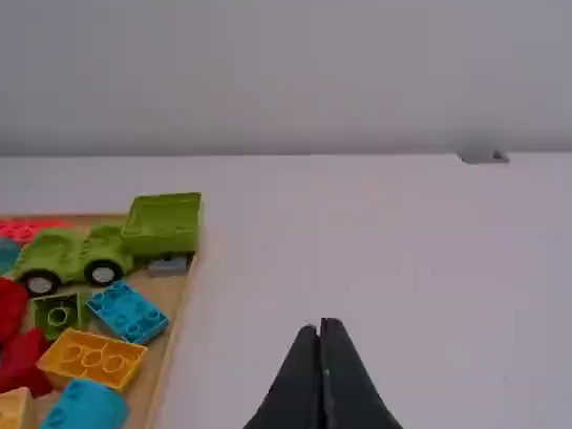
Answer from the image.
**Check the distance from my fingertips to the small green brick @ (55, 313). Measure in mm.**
291 millimetres

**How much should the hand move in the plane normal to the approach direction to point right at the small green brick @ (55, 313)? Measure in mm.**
left 198 millimetres; down 139 millimetres

